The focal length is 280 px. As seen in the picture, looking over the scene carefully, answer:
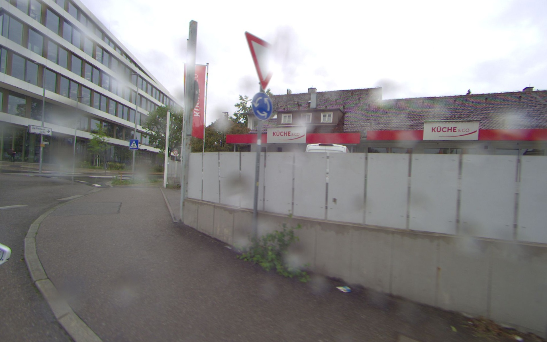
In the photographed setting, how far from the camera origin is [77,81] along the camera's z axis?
46.8 metres

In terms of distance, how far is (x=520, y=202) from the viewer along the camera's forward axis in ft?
9.65

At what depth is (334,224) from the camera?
12.4 ft

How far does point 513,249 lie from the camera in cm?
296

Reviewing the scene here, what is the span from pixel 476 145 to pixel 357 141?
806cm

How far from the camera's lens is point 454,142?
59.8 feet

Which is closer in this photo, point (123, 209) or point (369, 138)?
point (123, 209)

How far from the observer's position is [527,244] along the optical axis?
2.93m

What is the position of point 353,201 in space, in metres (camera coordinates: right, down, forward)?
(1.05, 0.30, 3.74)

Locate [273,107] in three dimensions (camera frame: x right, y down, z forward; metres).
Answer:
(-0.01, -1.07, 4.38)

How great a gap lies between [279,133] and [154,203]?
1171 cm

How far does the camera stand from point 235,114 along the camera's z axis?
36297 mm

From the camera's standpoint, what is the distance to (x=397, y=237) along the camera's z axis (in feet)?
11.2

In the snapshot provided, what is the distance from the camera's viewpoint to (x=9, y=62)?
35.5 m

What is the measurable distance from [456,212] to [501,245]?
508 mm

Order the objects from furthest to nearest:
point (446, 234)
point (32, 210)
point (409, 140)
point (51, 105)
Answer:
point (51, 105) → point (409, 140) → point (32, 210) → point (446, 234)

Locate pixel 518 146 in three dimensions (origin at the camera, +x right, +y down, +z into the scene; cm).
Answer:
(1486, -191, 1714)

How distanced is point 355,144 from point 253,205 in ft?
45.8

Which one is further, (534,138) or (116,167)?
(116,167)

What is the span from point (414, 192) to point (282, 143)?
51.1 feet

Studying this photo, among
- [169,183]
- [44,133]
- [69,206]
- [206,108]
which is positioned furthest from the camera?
[44,133]

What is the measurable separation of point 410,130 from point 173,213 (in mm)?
16746

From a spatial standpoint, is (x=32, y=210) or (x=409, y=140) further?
(x=409, y=140)
